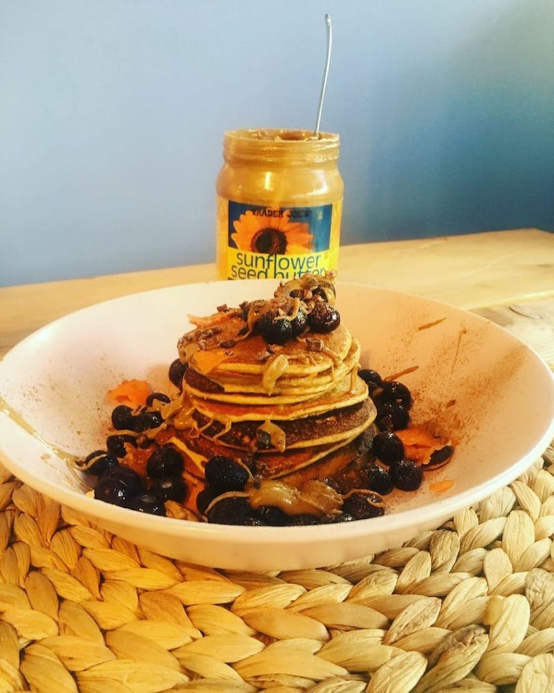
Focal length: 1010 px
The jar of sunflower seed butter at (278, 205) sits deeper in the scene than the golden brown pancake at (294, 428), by 9.4 centimeters.
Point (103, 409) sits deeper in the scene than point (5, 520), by 8.5 centimeters.
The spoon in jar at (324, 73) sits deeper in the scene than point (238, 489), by 15.6 centimeters.
